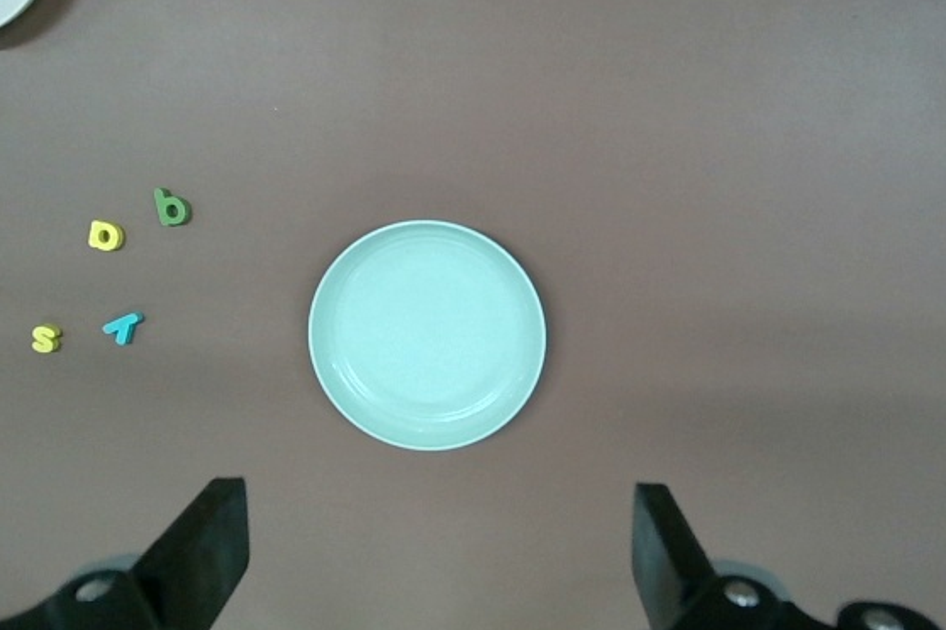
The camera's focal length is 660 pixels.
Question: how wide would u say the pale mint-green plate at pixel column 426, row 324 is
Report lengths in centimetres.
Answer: 20.0

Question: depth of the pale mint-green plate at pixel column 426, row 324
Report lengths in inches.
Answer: 22.3

